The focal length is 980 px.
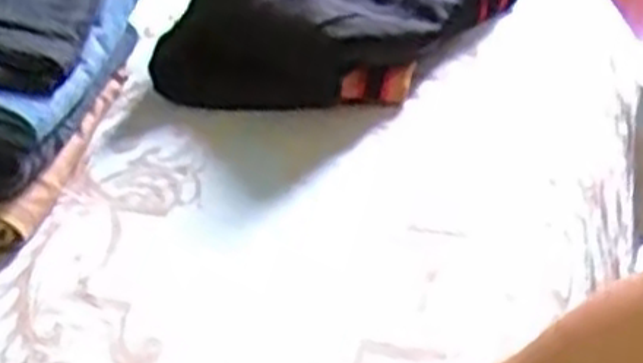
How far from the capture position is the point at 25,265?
0.739 meters

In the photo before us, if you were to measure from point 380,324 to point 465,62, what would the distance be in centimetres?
32.0

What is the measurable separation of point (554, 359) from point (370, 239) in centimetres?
35.2

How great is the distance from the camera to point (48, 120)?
0.734 m

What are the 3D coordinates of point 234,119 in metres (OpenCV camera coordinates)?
(-0.075, -0.054, 0.846)

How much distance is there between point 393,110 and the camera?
0.838 meters

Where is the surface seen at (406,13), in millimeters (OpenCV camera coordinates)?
(75, -148, 856)

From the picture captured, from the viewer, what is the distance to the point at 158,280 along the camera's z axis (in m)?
0.705

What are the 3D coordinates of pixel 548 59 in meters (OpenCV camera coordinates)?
(0.211, -0.113, 0.900)

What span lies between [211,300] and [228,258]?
0.042 meters

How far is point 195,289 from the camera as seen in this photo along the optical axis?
700 millimetres

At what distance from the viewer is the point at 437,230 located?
2.379 feet

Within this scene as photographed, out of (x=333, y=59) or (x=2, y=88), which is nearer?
(x=2, y=88)

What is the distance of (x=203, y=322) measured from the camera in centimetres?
67.4

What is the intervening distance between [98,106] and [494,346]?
1.385 ft

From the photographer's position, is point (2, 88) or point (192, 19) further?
point (192, 19)

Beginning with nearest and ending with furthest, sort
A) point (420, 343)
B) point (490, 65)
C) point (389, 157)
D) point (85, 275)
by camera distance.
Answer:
1. point (420, 343)
2. point (85, 275)
3. point (389, 157)
4. point (490, 65)

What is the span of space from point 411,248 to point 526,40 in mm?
290

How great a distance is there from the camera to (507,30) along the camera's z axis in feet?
3.034

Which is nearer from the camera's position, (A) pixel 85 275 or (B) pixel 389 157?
(A) pixel 85 275

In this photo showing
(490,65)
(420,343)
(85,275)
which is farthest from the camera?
(490,65)

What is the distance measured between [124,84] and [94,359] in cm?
33.0

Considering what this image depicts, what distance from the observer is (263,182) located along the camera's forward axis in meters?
0.781
